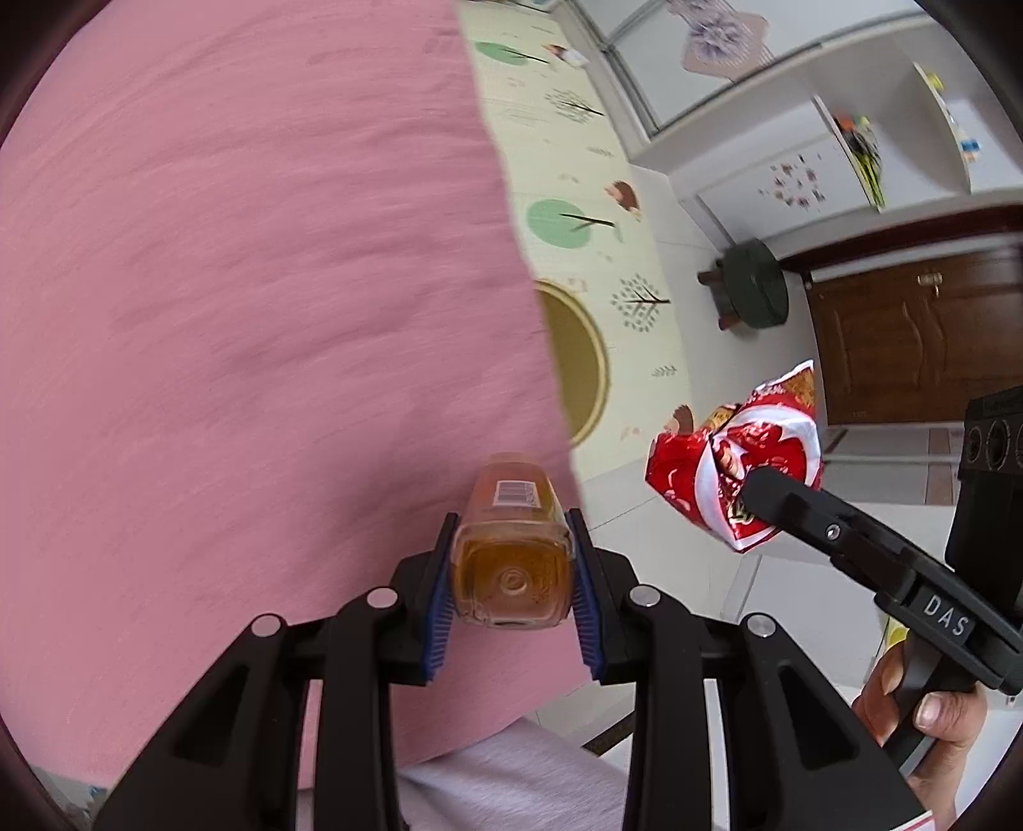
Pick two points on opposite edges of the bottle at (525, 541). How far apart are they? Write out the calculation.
Real span ≈ 2.8 cm
Endpoints: (454, 537), (573, 544)
Span in the image = √((573 − 454)² + (544 − 537)²) = 119 px
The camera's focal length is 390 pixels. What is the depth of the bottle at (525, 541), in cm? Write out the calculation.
Distance = focal length × real span / span in the image = 390 × 2.8 / 119 = 9.2 cm
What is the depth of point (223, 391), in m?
0.19
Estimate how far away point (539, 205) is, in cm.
90.5
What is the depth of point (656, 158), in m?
1.07
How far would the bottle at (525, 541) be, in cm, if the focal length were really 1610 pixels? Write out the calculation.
Distance = focal length × real span / span in the image = 1610 × 2.8 / 119 = 37.9 cm
